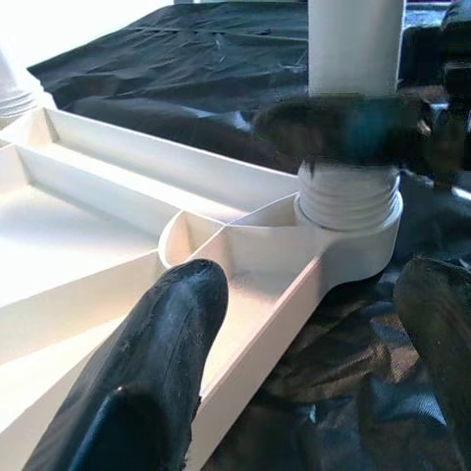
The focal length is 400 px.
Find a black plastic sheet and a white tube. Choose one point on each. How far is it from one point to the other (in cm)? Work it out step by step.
Black plastic sheet: at (184, 76), depth: about 44.8 cm
White tube: at (355, 34), depth: about 15.2 cm
Offset across the image: about 16.9 cm
Depth offset = 44.8 - 15.2 = 29.6 cm
Distance = sqrt(offset across the image^2 + depth offset^2) = sqrt(16.9^2 + 29.6^2) = 34.1 cm
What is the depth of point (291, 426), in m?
0.164
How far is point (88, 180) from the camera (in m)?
0.266
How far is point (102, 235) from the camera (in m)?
0.247
